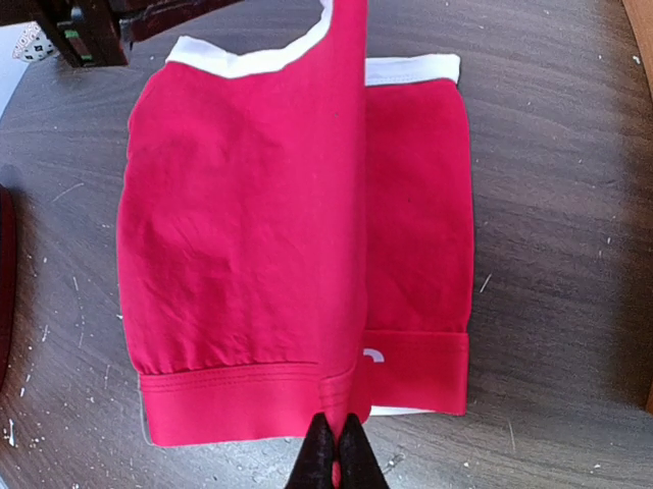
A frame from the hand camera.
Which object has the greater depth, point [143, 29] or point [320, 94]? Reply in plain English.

Measured from the camera, the farther of point [143, 29] and point [320, 94] is point [320, 94].

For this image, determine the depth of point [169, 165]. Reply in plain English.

From the lens, point [169, 165] is about 18.6 centimetres away.

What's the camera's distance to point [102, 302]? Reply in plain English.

Point [102, 302] sits 20.0 centimetres from the camera.

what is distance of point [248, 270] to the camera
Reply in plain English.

Looking through the camera, point [248, 270] is about 16.9 centimetres away.

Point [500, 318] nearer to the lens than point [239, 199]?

yes

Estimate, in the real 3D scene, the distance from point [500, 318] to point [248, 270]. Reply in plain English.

The 3D distance between point [500, 318] and point [248, 270] comes to 12.2 centimetres.

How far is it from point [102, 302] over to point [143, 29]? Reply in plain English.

The 3D distance between point [102, 302] and point [143, 29] comes to 18.4 centimetres.

